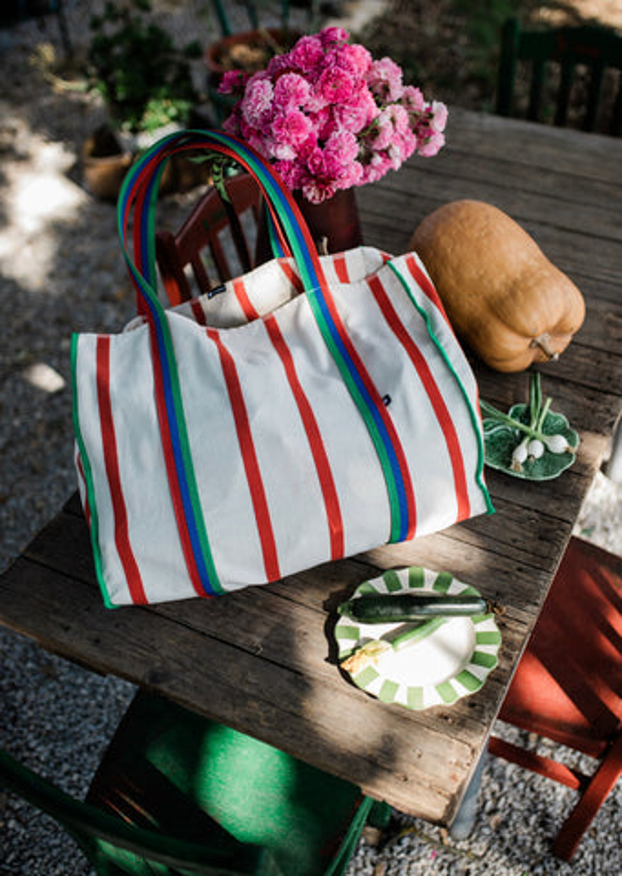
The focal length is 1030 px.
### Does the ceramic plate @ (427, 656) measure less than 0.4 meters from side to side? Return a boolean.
True

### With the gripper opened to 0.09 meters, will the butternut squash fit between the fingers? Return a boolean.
False

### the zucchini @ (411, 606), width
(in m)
Somewhere near 0.03 meters.

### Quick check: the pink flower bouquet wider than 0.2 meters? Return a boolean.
True

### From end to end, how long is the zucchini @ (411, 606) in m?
Maybe 0.18 meters.

